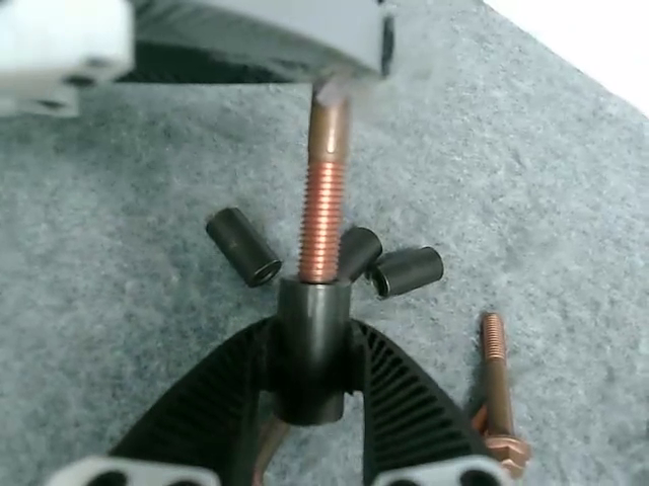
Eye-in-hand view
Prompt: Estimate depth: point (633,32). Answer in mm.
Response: 371 millimeters

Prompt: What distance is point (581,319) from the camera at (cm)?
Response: 24.2 centimeters

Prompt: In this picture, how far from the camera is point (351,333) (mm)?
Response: 119 millimeters

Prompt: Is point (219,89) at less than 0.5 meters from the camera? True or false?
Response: True

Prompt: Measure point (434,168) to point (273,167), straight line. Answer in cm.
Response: 9.9 centimeters

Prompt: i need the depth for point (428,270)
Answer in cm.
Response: 21.6 centimeters

